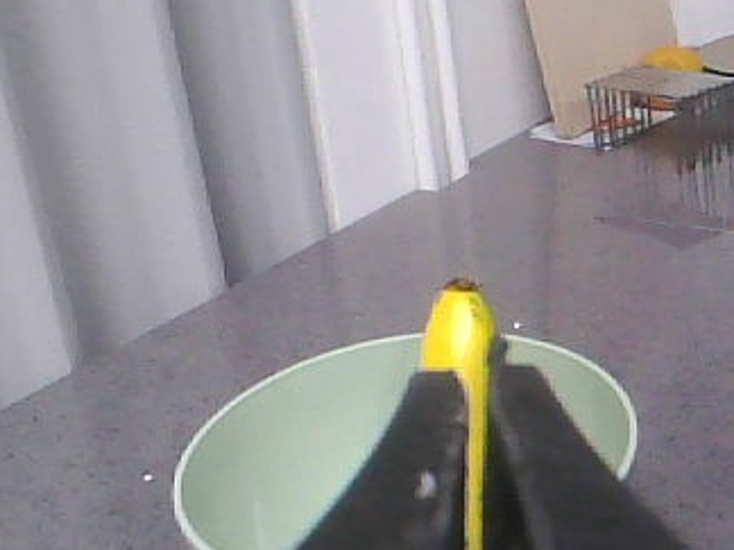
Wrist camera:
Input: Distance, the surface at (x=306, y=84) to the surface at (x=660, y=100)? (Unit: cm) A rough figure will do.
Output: 39 centimetres
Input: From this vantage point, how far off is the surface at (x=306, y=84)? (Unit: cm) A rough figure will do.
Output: 96 centimetres
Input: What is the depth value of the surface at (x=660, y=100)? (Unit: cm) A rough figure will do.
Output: 112 centimetres
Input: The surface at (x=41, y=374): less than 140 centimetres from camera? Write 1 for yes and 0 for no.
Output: 1
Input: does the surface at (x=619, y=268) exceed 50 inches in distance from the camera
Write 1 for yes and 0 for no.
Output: 0
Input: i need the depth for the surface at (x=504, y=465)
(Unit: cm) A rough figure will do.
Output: 9 centimetres
